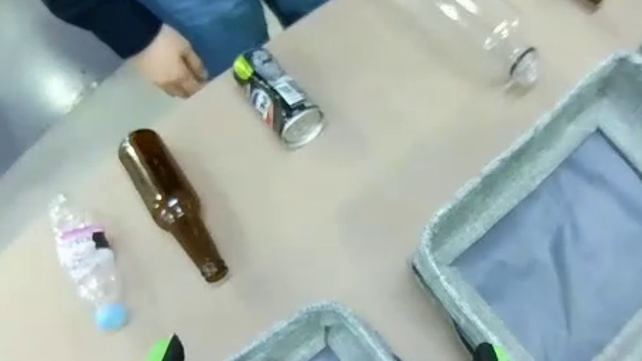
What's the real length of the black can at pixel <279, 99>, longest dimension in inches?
4.7
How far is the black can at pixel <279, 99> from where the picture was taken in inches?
20.3
